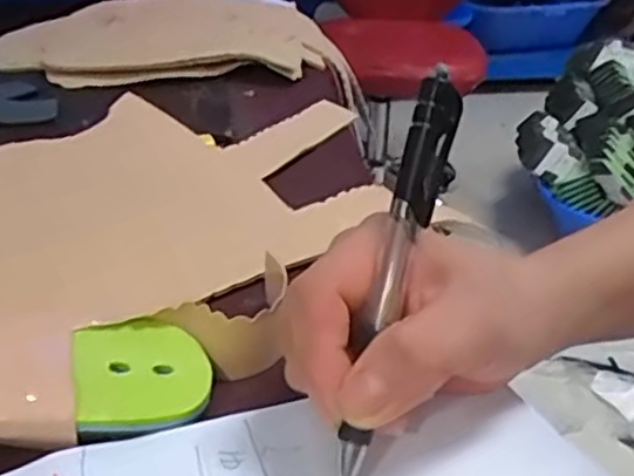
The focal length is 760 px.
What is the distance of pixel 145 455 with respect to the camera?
0.861ft

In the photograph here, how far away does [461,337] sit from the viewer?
0.762 ft

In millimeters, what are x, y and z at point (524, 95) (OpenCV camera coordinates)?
(629, -431, 2305)

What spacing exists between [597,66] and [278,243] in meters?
1.17

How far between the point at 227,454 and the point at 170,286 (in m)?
0.34

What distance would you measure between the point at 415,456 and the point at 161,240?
1.082 ft

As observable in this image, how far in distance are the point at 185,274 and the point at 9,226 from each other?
0.460 ft

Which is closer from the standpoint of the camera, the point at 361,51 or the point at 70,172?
the point at 70,172

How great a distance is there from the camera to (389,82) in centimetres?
160.9

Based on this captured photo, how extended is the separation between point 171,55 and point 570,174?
1119 mm

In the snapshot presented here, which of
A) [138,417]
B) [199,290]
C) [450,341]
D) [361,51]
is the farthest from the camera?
[361,51]

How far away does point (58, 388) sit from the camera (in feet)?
1.93

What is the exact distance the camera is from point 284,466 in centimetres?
26.1

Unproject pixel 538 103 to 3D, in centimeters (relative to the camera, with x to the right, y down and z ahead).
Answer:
(67.3, -40.8, 231.2)

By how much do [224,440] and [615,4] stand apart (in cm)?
247.9

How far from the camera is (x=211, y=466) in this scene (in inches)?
10.23

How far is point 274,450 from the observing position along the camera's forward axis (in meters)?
0.27

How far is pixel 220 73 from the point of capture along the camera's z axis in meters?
0.58

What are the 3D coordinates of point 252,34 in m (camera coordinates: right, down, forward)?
(-0.053, -0.166, 0.622)

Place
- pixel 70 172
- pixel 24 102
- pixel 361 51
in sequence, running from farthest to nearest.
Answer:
pixel 361 51, pixel 24 102, pixel 70 172

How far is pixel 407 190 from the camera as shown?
247 millimetres

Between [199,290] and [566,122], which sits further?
[566,122]

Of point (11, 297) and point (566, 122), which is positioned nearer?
point (11, 297)
